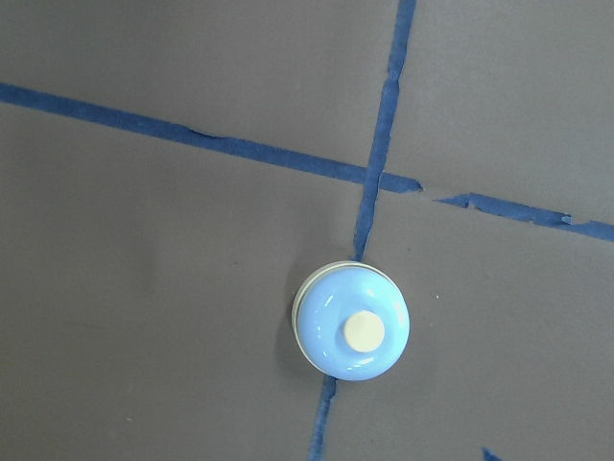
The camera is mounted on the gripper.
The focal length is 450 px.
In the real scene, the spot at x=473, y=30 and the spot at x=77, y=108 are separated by 9.2 in, point to point.
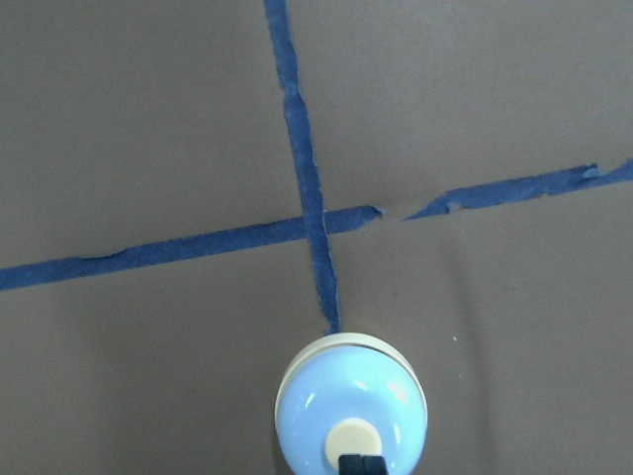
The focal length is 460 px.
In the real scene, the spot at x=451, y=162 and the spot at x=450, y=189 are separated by 0.5 in, point to point.
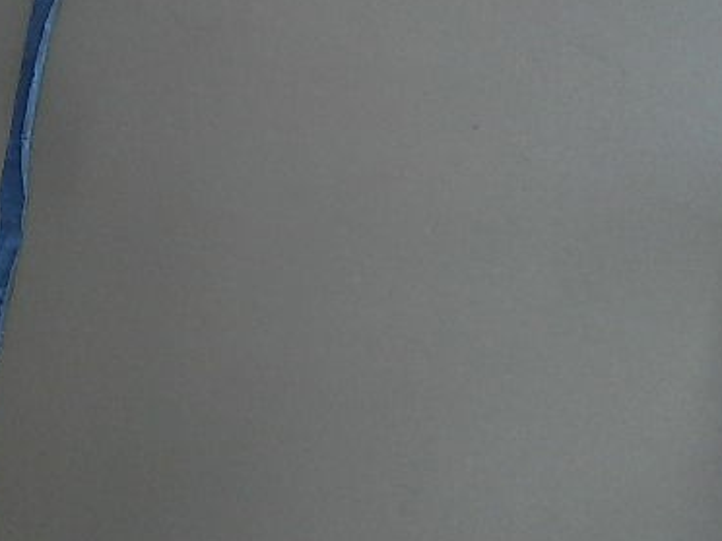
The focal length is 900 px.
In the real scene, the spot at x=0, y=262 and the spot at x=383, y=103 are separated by 5.4 in, point to point.
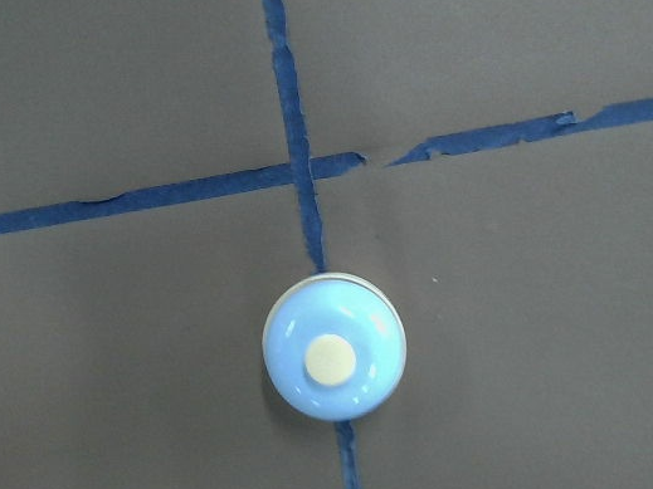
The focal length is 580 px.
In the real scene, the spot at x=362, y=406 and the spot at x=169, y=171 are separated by 5.6 in, point to point.
